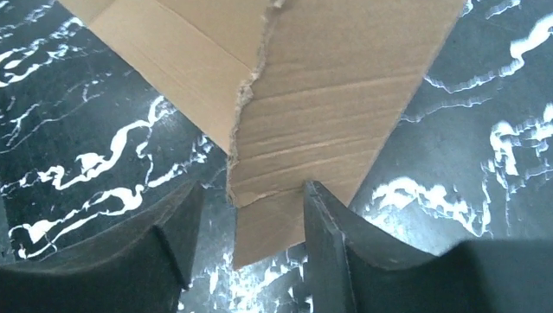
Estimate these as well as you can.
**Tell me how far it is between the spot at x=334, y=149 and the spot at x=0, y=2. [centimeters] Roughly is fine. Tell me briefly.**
Between the spot at x=334, y=149 and the spot at x=0, y=2, the distance is 40 cm.

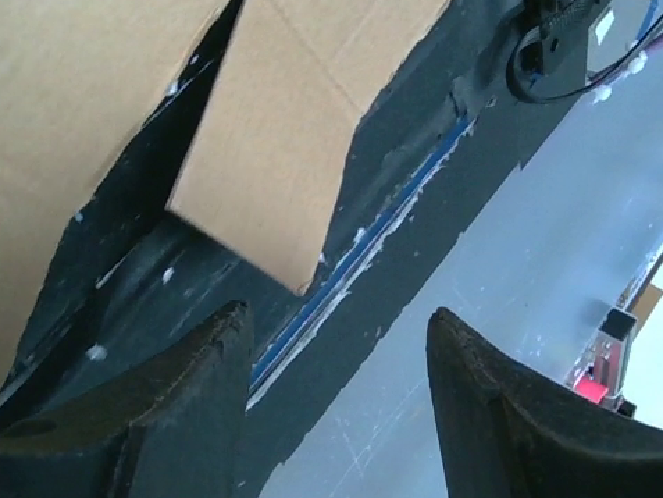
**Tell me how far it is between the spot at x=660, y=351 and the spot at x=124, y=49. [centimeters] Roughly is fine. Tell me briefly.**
Between the spot at x=660, y=351 and the spot at x=124, y=49, the distance is 232 cm.

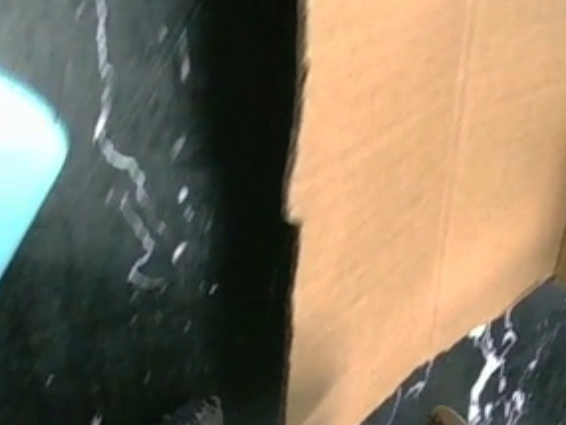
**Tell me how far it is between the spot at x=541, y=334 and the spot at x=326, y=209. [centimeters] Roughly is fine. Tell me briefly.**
Between the spot at x=541, y=334 and the spot at x=326, y=209, the distance is 14 cm.

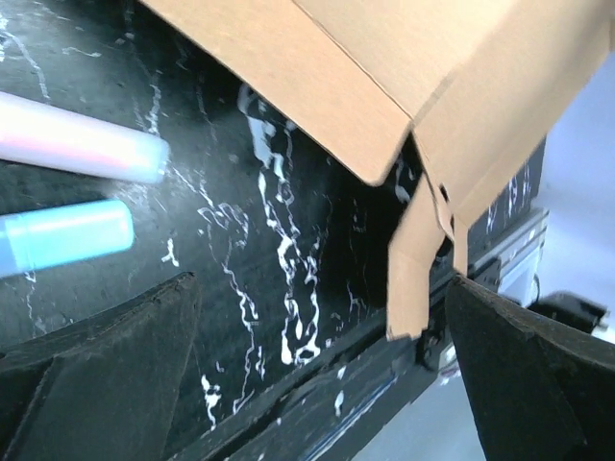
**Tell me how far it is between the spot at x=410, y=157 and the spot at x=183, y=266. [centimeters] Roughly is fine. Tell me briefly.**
Between the spot at x=410, y=157 and the spot at x=183, y=266, the distance is 22 cm.

